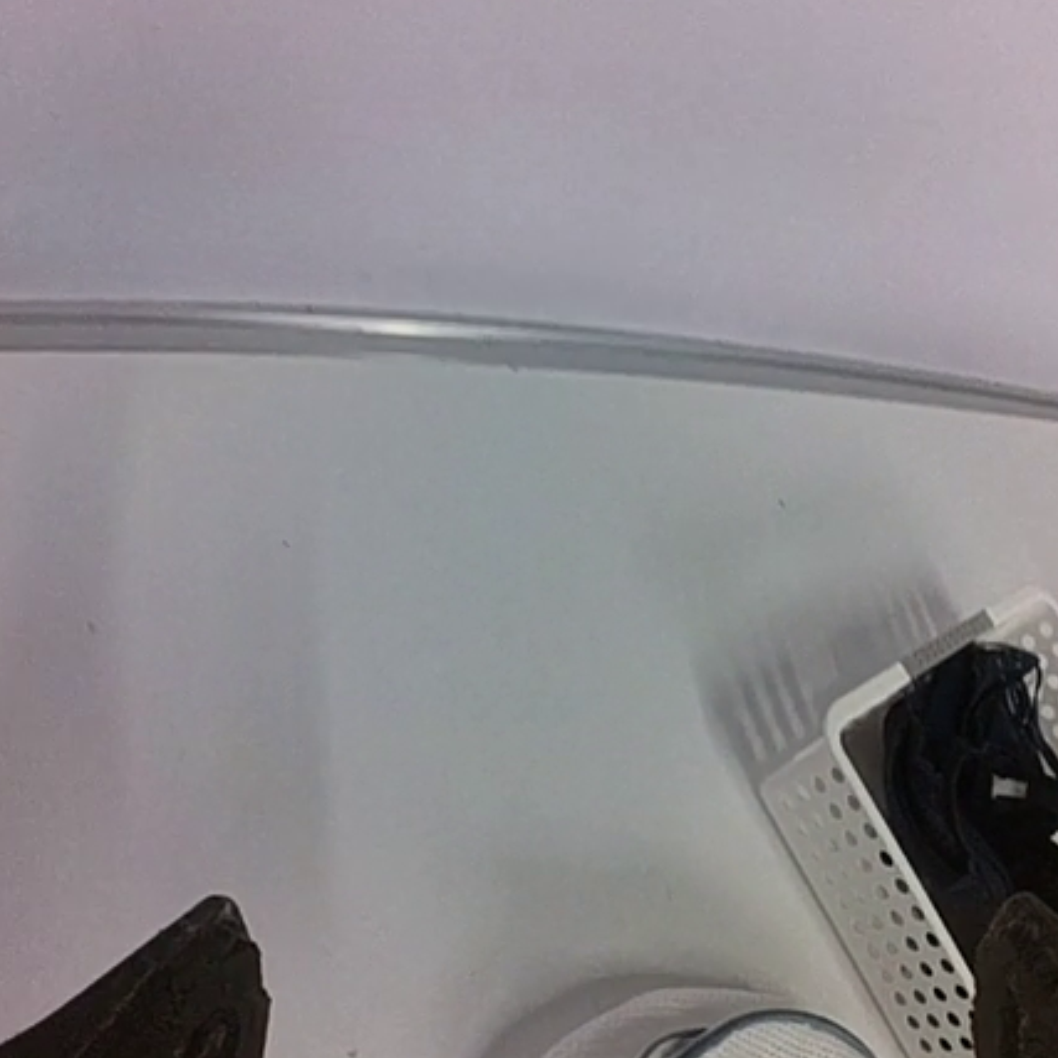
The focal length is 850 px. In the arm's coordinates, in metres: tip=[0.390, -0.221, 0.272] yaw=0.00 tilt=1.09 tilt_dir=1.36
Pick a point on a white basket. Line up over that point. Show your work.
White basket: pixel (823, 804)
Spot straight below the gripper: (372, 1000)
Offset right in the picture ≈ 0.186 m
Offset up in the picture ≈ 0.094 m
Picture right, in the arm's axes = (cos(yaw), sin(yaw)) = (cos(0.00), sin(0.00)) = (1.000, 0.000)
Picture up, in the arm's axes = (-sin(yaw), cos(yaw)) = (0.000, 1.000)
Move = offset right × picture right + offset up × picture up = 0.186 × (1.000, 0.000) + 0.094 × (0.000, 1.000) = (0.186, 0.094) m
Target = tip + move = (0.390, -0.221) + (0.186, 0.094) = (0.576, -0.127) m
Distance to move = √(0.186² + 0.094²) = 0.208 m
Already lined up (within 0.02 m)? 0.208 ≥ 0.02, so no
